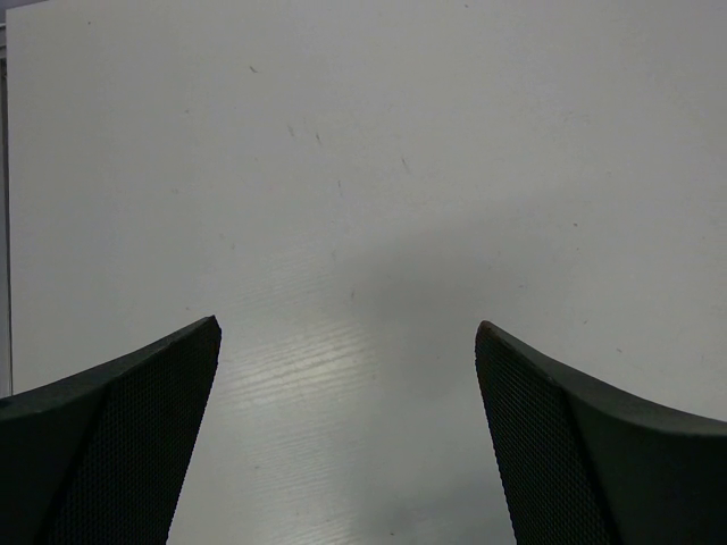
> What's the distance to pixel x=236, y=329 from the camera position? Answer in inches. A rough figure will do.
15 inches
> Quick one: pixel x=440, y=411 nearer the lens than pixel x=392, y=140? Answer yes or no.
yes
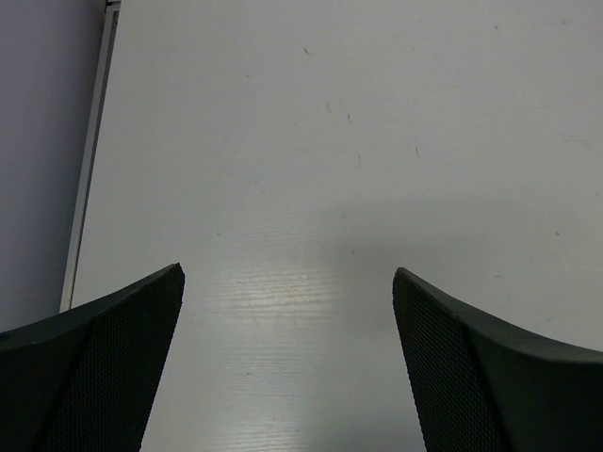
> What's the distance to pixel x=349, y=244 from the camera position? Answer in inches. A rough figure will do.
15 inches
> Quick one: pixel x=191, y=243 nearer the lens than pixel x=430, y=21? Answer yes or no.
yes
